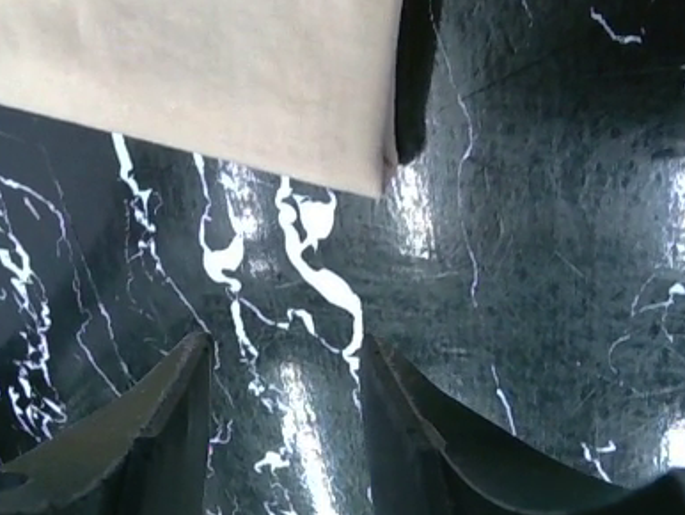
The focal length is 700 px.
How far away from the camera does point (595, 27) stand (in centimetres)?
16.9

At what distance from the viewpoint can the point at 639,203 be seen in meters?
0.185

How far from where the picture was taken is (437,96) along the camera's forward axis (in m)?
0.194

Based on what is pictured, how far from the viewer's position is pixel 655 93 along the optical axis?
17.1 cm

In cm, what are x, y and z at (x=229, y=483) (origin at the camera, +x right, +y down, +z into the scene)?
(-5.5, 10.9, 33.3)

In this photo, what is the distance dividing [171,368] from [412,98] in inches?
4.42

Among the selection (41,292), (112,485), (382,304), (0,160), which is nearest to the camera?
(112,485)

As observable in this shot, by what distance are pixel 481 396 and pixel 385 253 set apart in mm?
60

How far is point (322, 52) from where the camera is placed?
184mm

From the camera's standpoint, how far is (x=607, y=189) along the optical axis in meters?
0.187

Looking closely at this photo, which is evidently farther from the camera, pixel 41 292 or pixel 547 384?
pixel 41 292

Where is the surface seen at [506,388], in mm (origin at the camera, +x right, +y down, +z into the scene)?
(54, 43, 233)

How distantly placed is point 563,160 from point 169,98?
0.395 ft

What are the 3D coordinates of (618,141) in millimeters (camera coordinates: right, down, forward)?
(69, -29, 180)

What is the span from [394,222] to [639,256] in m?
0.070

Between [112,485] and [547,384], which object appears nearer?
[112,485]

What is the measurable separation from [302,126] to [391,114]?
0.086 feet

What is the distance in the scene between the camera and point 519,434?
24.0cm

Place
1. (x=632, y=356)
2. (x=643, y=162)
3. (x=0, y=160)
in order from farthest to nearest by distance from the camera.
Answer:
(x=0, y=160) > (x=632, y=356) > (x=643, y=162)

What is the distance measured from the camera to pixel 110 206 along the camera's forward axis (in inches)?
10.74

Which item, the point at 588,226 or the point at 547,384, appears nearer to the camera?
the point at 588,226

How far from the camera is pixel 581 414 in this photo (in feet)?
0.741

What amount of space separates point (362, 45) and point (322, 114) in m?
0.023
